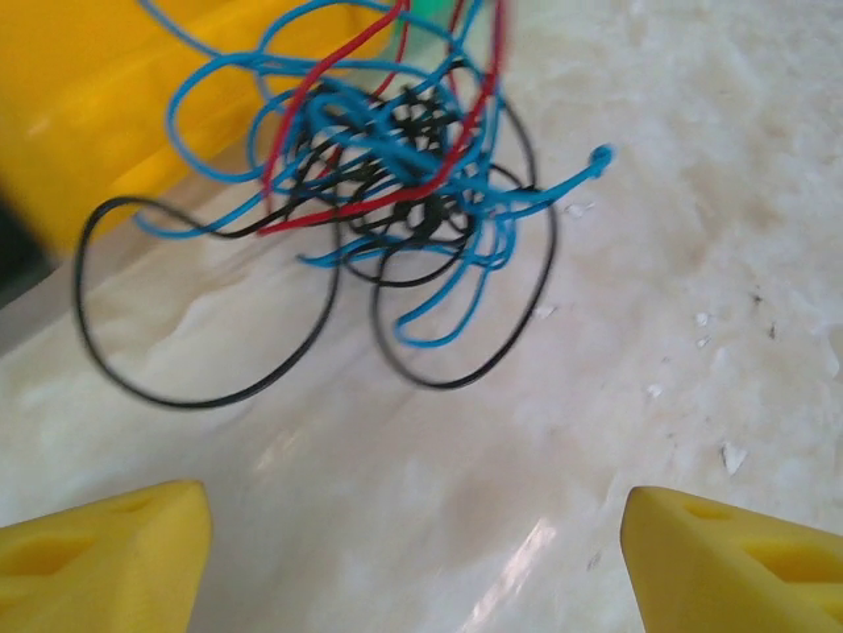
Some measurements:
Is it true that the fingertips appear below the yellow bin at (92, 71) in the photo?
Yes.
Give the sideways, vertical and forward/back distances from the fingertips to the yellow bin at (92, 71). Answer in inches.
Looks like 2.7 in left, 2.8 in up and 2.0 in forward.
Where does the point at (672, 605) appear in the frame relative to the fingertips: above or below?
The point at (672, 605) appears below the fingertips in the frame.
